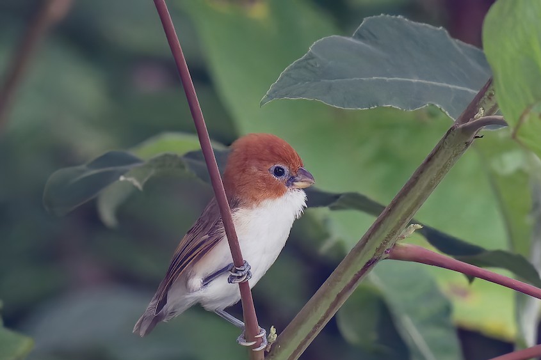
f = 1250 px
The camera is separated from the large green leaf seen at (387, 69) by 46cm.
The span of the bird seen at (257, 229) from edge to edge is 4cm.
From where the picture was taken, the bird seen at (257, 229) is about 60cm away.
